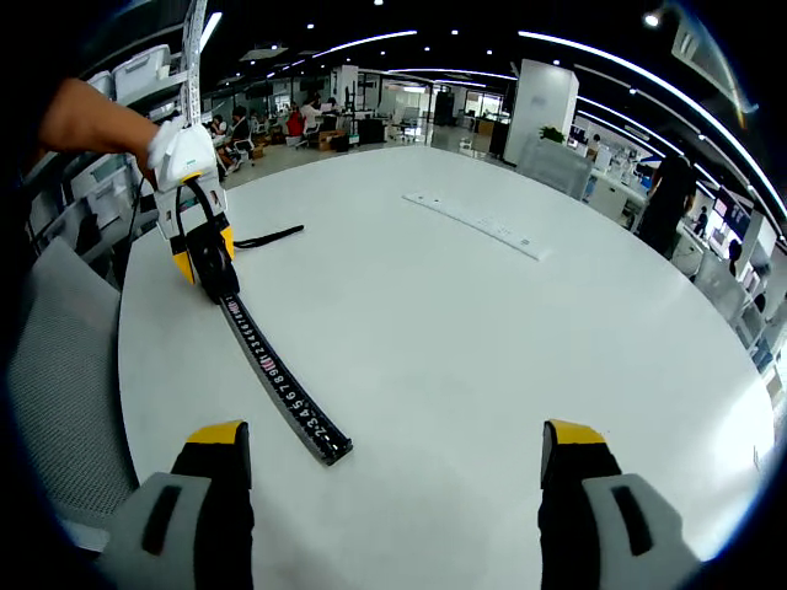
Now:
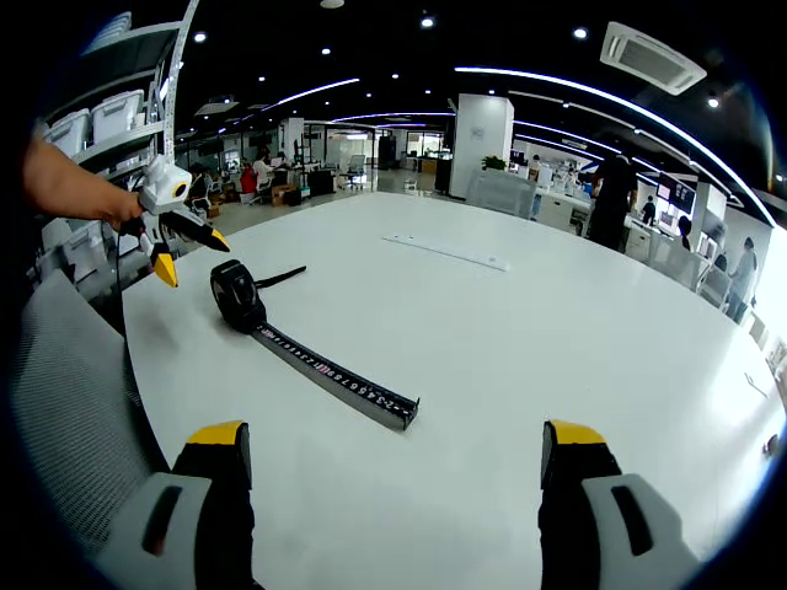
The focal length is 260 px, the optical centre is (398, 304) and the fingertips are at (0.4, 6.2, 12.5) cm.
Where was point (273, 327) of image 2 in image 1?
[240, 300]
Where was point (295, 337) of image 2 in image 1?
[259, 314]
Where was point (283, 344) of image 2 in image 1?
[242, 324]
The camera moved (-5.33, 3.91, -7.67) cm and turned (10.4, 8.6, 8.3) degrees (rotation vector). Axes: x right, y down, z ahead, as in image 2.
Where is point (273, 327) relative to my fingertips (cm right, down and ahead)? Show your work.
In image 1: (240, 300)
Lens distortion: too large to triangulate
Estimated depth ≈ 29.9 cm
Right of the camera ≈ -15.6 cm
Down from the camera ≈ 2.9 cm
From the fingertips = (right, down, depth) - fingertips = (-15.6, 2.9, 29.9) - (0.4, 6.2, 12.5) = (-16.0, -3.3, 17.4) cm
Would closing now pinch that exact spot? no
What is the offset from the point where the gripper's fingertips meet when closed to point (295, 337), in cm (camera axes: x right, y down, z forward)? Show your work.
In image 1: (259, 314)
Lens distortion: too large to triangulate
Estimated depth ≈ 30.0 cm
Right of the camera ≈ -12.5 cm
Down from the camera ≈ 4.1 cm
From the fingertips = (right, down, depth) - fingertips = (-12.5, 4.1, 30.0) - (0.4, 6.2, 12.5) = (-12.9, -2.1, 17.5) cm
Would closing now pinch that exact spot? no
